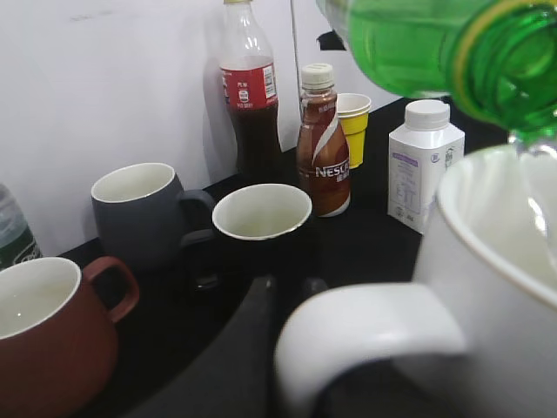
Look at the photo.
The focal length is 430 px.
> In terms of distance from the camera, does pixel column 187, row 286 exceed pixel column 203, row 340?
Yes
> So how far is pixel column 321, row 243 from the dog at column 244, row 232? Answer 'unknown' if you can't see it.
unknown
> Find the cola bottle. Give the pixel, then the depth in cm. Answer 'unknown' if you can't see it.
column 252, row 95, 45.5 centimetres
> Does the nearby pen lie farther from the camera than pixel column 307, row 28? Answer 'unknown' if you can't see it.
unknown
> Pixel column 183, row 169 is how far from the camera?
About 50.8 centimetres.
